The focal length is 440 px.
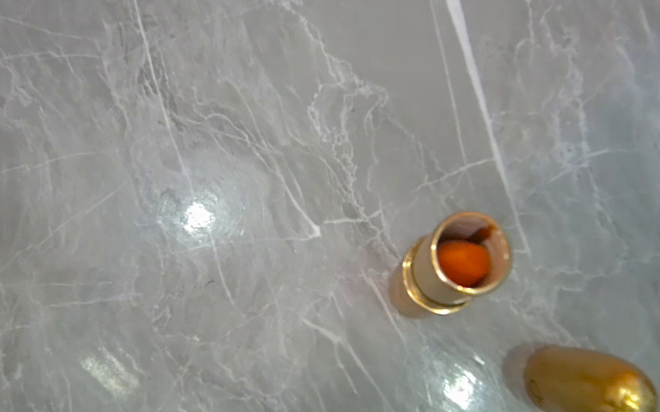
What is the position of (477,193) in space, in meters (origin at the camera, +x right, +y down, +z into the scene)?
(0.050, -0.003, 0.154)

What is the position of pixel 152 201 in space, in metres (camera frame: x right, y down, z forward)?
(-0.064, -0.001, 0.155)

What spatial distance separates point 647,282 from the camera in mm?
145

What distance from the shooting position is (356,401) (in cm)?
13.6

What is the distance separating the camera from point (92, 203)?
155mm

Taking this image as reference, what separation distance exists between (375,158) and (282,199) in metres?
0.036

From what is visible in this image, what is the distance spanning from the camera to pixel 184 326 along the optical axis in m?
0.143

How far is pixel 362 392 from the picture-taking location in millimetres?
136

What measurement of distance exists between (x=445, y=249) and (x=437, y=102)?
3.27 inches

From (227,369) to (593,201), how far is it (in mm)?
132

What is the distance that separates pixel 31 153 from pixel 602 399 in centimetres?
19.5

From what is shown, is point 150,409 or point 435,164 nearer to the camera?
point 150,409

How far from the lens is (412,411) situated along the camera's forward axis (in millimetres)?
135

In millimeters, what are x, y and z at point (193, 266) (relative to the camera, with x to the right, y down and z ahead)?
(-48, 20, 148)

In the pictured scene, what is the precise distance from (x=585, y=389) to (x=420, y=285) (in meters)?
0.048

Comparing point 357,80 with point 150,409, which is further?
point 357,80

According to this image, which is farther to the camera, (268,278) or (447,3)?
(447,3)

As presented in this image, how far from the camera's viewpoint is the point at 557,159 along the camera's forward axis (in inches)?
6.19

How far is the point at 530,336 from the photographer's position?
141 millimetres

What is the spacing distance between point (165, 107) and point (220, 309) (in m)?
0.074

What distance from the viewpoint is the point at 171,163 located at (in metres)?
0.159
